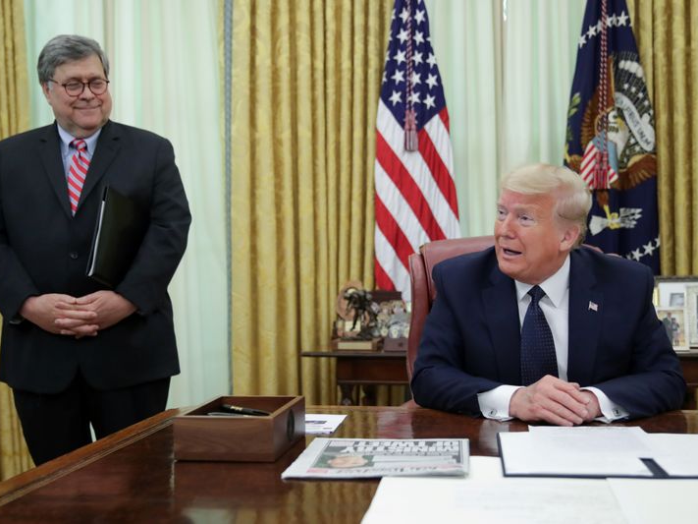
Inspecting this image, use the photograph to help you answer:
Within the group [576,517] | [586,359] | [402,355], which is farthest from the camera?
[402,355]

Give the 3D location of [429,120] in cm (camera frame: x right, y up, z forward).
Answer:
(43, 76, 429)

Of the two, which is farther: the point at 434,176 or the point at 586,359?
the point at 434,176

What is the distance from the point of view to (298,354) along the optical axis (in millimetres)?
4383

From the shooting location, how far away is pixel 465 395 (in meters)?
1.85

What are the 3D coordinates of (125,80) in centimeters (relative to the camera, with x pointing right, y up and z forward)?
(-130, 105, 462)

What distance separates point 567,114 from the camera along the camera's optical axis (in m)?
4.19

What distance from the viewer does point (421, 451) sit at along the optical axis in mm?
1385

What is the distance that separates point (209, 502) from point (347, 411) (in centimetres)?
75

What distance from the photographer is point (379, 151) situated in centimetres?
427

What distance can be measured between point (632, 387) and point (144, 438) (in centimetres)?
106

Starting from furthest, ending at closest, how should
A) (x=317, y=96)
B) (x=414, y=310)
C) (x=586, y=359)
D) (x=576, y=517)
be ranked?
(x=317, y=96)
(x=414, y=310)
(x=586, y=359)
(x=576, y=517)

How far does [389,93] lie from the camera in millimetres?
4250

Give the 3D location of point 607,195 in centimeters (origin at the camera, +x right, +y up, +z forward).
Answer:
(130, 34, 407)

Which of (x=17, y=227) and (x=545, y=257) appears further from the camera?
(x=17, y=227)

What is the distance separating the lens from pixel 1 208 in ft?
8.57

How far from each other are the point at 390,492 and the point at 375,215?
126 inches

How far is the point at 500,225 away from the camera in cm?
217

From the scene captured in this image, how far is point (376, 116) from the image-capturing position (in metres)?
4.34

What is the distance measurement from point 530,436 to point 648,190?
2893mm

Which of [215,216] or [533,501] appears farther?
[215,216]

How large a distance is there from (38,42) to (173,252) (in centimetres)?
264

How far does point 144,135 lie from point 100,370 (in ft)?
2.66
